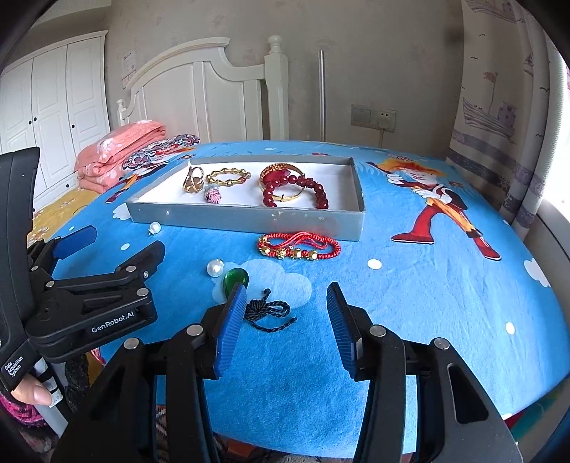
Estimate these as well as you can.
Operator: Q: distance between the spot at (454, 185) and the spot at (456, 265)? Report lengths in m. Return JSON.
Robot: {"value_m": 0.258}
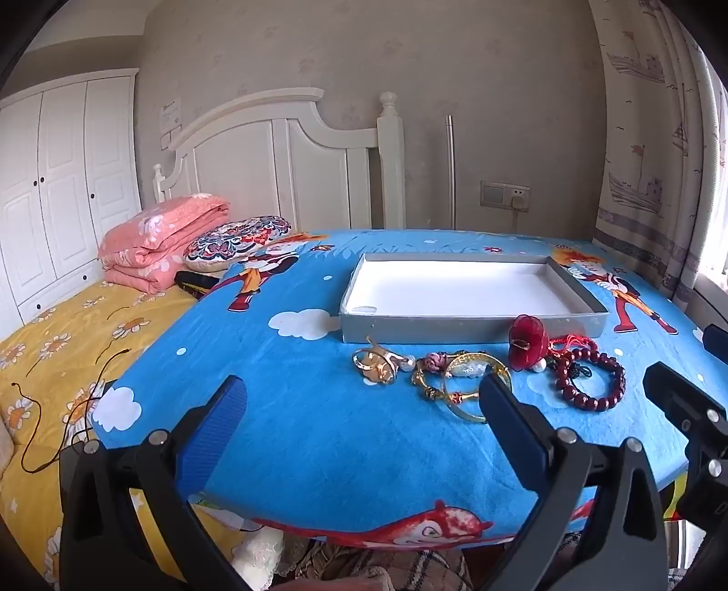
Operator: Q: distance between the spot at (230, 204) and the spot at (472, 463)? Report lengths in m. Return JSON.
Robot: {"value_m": 1.353}
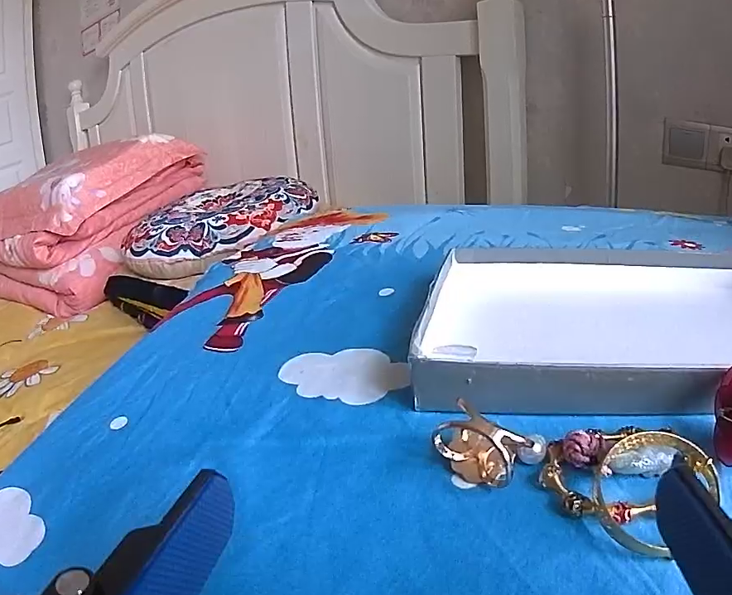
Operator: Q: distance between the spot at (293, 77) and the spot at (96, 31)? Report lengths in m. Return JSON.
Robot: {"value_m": 0.990}
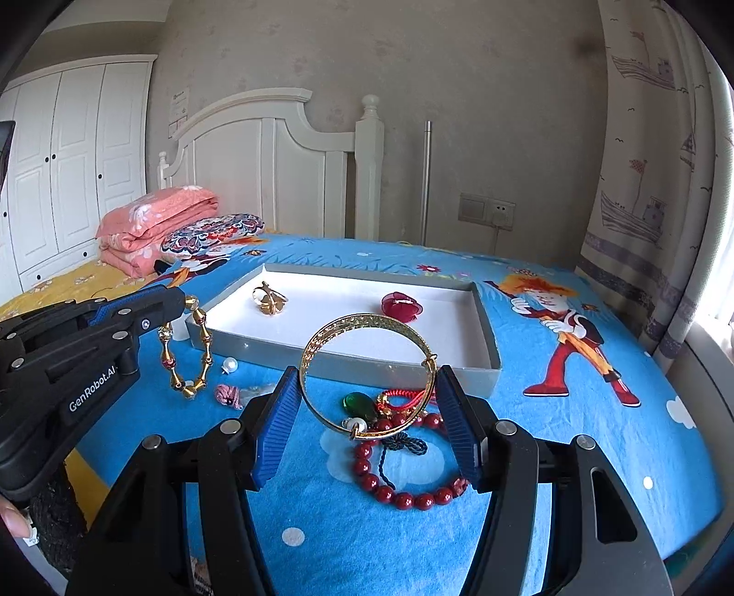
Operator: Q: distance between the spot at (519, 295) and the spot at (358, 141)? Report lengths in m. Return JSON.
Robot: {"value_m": 0.689}
